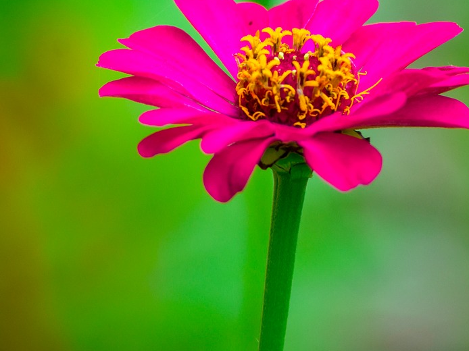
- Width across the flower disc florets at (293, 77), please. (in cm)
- 1.7 cm.
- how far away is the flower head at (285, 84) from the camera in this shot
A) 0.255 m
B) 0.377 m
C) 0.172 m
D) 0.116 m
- C
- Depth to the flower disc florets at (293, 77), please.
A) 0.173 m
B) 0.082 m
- A
